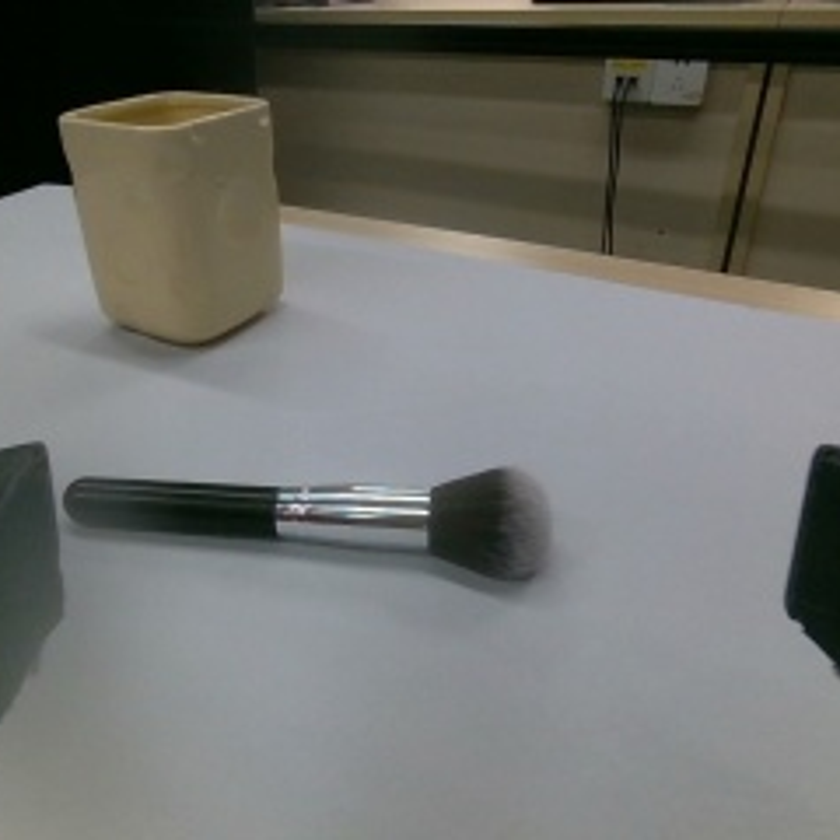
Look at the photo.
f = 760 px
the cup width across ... 9.7 centimeters
